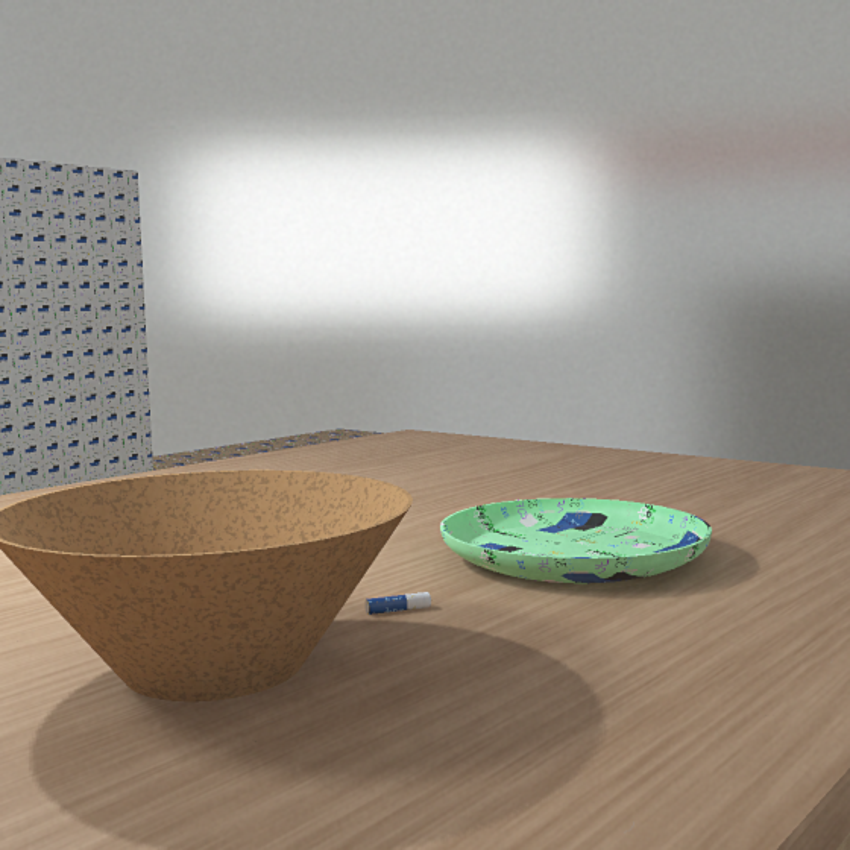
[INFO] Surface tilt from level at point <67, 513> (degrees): 56
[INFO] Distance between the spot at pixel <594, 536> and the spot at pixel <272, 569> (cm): 43
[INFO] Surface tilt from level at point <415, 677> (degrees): 0
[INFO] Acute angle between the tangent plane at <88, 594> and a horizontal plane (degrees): 56
